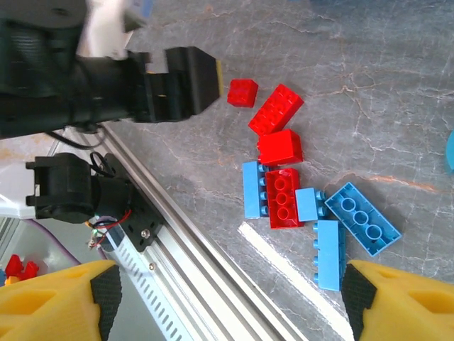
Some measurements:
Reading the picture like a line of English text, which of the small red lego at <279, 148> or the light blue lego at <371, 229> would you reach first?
the small red lego
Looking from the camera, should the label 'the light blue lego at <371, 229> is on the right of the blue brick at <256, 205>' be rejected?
no
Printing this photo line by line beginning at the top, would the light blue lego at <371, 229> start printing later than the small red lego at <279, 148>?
yes
